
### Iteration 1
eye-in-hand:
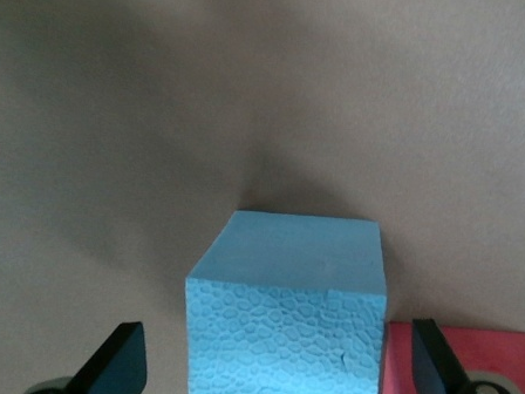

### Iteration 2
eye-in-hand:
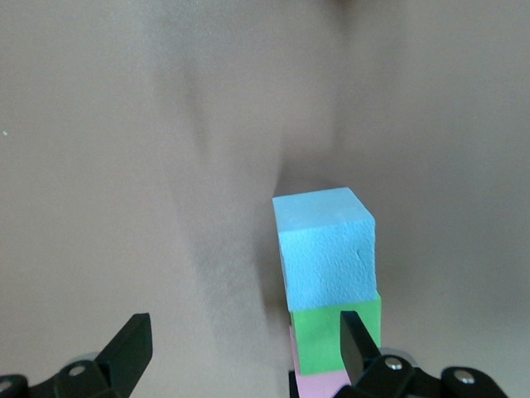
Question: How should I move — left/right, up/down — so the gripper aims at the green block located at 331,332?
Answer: 5.0 cm right / 2.2 cm down

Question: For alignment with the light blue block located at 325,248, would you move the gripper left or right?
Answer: Right


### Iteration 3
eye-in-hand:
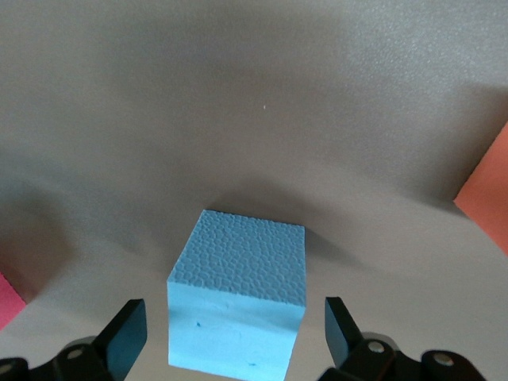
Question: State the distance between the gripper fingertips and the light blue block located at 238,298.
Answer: 3.4 cm


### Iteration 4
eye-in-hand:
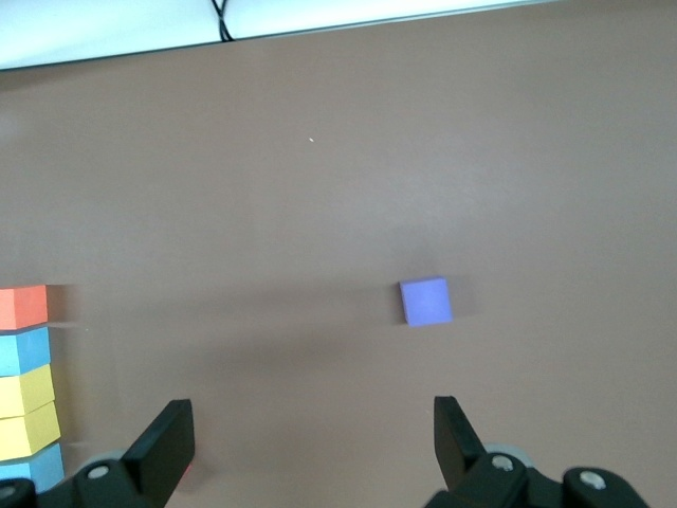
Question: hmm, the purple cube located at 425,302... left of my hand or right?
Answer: Right

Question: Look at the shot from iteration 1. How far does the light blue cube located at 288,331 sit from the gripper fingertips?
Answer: 4.4 cm

